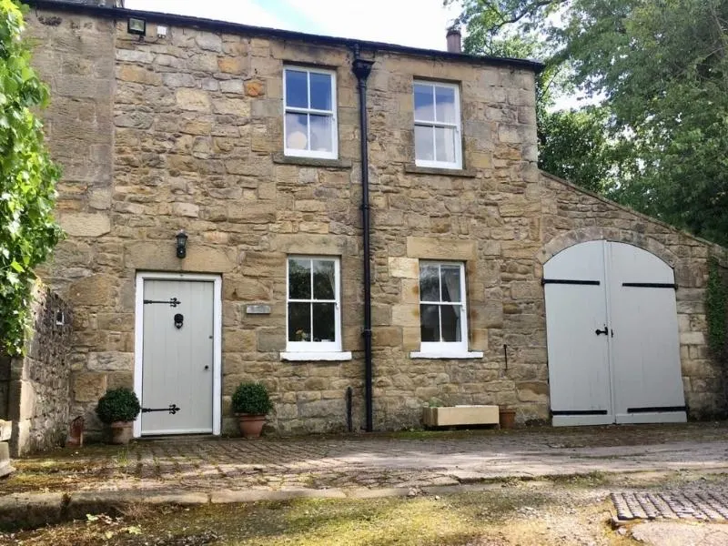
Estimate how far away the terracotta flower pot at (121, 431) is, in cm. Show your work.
Endpoints: (110, 429), (133, 429)
Real span ≈ 27.3 cm
Span in the image = 133 - 110 = 23 px
Focal length ≈ 750 px
Depth = focal length · real span / span in the image = 750 · 27.3 / 23 = 890.2 cm
